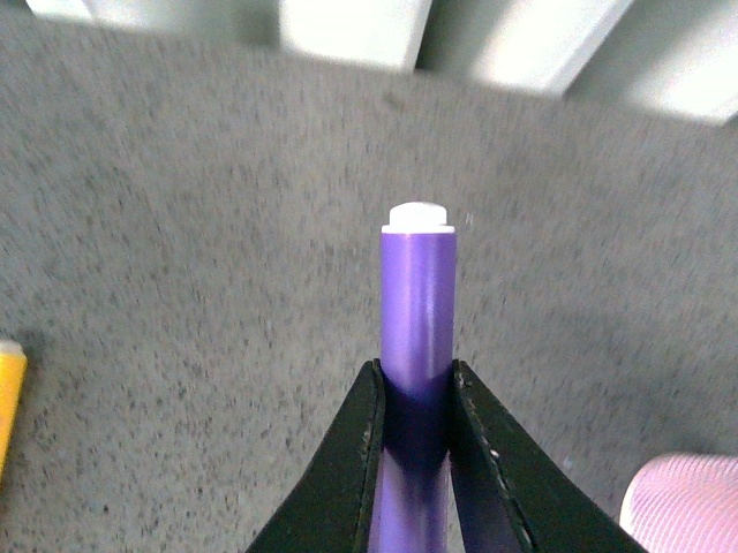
**In this picture, how far from the camera is the surface at [220, 169]? (in centimeters) Leave out the unit.**
24.5

**In this picture, how far from the camera is the surface at [600, 259]? (in centimeters) Leave out the unit.**
26.7

**In this picture, how far from the camera is the surface at [489, 232]? (in centimeters) Leave out the unit.**
26.0

**In this picture, how far from the camera is the surface at [377, 387]? (in centimeters) Leave out the unit.**
8.9

**In this picture, how far from the camera is the surface at [319, 298]? (in centimeters) Leave out the unit.**
22.7

